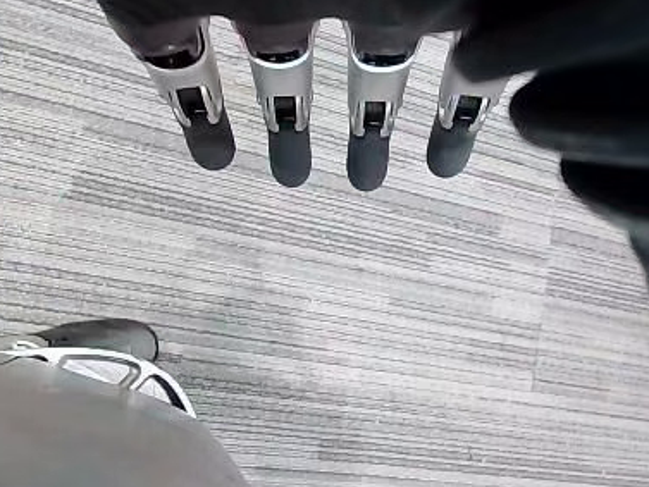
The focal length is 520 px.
Depth reading at the spot at pixel (434,419)? -> 0.628 metres
Depth reading at the spot at pixel (119,222)? -> 0.552 metres
Depth reading at the spot at pixel (358,477)? -> 0.594 metres
Depth reading at the spot at pixel (629,277)? -> 0.732 metres
Depth reading at the spot at pixel (365,160)? -> 0.172 metres
Depth reading at the spot at pixel (52,73)? -> 0.553 metres
The spot at pixel (111,219) closer than 0.8 metres to the lens? (Y/N) -> Y
